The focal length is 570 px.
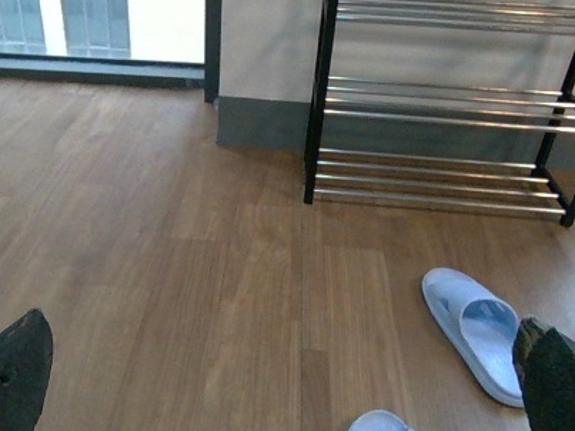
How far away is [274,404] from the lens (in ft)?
2.32

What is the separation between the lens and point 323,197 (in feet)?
3.68

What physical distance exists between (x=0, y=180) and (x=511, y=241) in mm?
980

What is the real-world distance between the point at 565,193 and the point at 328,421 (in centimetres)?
81.2

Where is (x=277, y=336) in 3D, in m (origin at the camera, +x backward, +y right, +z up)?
(-0.799, -0.015, -0.168)

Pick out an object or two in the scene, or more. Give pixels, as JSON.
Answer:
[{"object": "rack", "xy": [468, 17]}]

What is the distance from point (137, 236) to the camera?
0.97m

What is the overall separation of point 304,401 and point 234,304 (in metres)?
0.19

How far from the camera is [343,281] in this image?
35.66 inches

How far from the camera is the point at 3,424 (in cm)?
7.9

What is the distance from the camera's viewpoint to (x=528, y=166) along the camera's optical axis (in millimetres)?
1310

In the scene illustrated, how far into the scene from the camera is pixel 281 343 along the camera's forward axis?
79.0cm

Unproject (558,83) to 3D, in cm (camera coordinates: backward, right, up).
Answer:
(-123.3, 55.7, 27.3)

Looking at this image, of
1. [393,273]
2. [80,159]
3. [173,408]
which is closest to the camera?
[173,408]

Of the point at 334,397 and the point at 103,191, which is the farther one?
the point at 103,191

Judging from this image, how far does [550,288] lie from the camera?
933 millimetres

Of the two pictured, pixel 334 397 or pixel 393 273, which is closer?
pixel 334 397

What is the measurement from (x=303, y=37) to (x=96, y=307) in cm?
67.7
